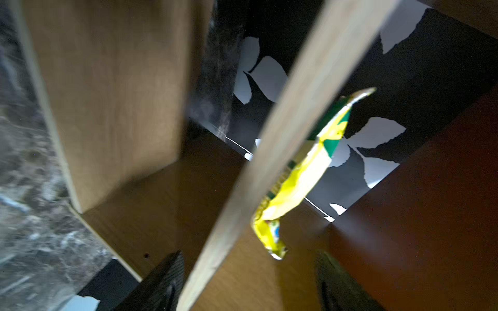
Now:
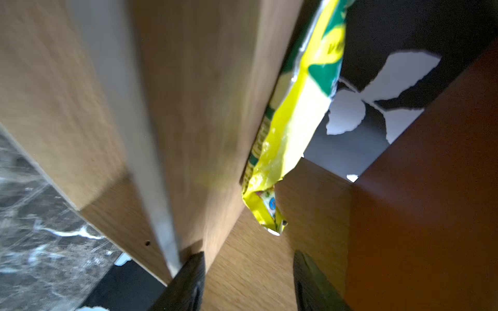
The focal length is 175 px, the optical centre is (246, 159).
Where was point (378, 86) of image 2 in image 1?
[361, 137]
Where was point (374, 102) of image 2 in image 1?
[357, 148]
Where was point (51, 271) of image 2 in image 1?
[71, 255]
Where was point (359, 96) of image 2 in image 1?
[346, 141]
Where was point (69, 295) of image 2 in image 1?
[76, 280]
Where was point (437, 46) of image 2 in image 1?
[403, 119]
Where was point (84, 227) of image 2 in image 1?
hidden
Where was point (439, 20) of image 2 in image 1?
[405, 102]
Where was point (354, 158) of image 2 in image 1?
[338, 189]
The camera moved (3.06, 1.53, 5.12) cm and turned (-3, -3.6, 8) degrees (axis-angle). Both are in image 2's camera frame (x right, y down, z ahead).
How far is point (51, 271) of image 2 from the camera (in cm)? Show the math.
Match in image 1: (71, 255)
Lens distortion: small, but non-square pixels can throw off triangulation
Depth ≈ 21.8 cm
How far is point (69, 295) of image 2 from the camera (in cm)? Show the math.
Match in image 1: (76, 280)
Lens distortion: small, but non-square pixels can throw off triangulation
Depth ≈ 26.0 cm
